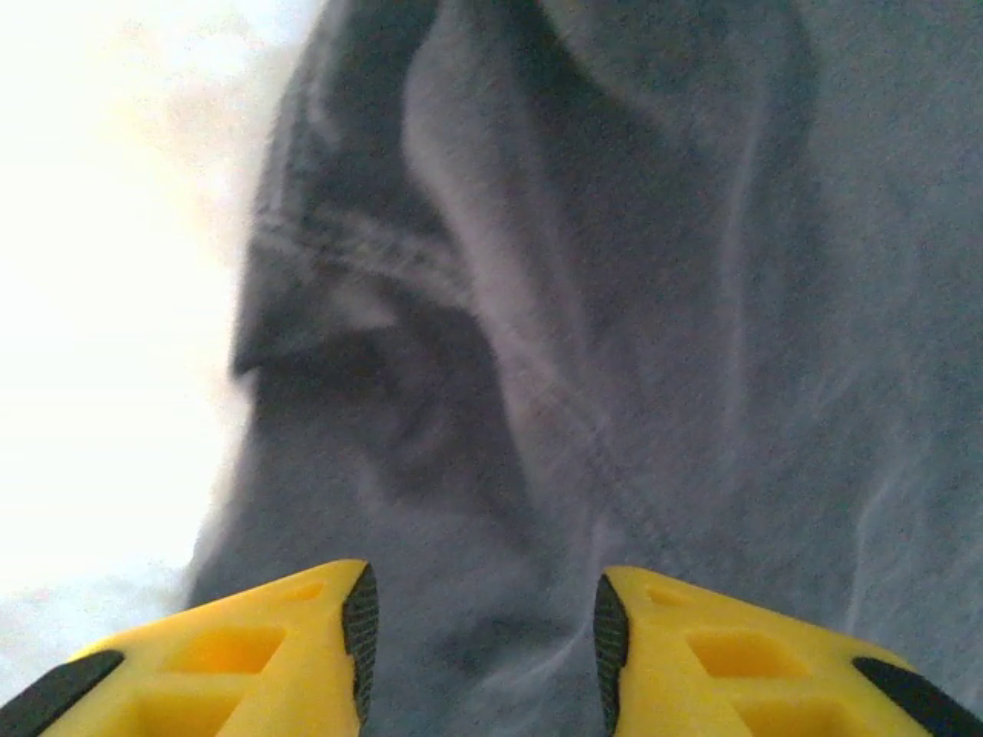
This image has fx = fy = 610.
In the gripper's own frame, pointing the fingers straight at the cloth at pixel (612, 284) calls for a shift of 3.3 cm to the right and 2.3 cm up.
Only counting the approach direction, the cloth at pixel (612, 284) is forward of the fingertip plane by 8.5 cm.
